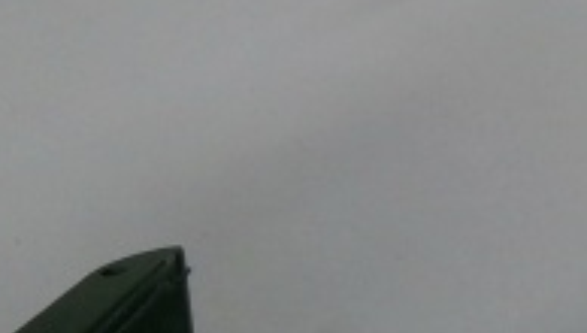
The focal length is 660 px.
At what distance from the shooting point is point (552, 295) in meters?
0.120

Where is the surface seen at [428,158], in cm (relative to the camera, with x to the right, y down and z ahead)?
(3.0, -0.2, 14.5)

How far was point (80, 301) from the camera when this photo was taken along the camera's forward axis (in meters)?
0.079

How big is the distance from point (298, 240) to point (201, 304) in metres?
0.023

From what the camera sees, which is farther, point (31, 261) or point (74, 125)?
point (74, 125)

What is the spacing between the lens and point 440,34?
0.557ft

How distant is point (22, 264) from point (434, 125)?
9.2 cm

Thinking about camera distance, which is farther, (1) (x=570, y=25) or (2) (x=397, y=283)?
(1) (x=570, y=25)

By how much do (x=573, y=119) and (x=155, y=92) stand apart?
0.329 feet

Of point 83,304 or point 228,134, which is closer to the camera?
point 83,304

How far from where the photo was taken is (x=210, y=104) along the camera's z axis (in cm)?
16.5

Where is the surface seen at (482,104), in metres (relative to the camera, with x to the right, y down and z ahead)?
(0.045, -0.015, 0.153)

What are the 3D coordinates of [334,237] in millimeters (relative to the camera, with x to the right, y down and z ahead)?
(9, 15, 136)

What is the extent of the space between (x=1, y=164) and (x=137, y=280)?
92 mm

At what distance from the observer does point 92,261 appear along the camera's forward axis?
5.59 inches

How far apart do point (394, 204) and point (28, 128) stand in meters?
0.089

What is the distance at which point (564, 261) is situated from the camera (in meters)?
0.124

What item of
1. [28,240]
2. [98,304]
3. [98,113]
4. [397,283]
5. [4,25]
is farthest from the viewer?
[4,25]

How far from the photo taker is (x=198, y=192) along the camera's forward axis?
0.490 feet

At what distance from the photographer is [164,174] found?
15.4 cm

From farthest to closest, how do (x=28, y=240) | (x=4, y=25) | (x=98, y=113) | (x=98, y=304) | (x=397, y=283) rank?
(x=4, y=25) > (x=98, y=113) > (x=28, y=240) > (x=397, y=283) > (x=98, y=304)

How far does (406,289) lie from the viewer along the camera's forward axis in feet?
0.414

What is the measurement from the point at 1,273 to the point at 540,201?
0.368ft
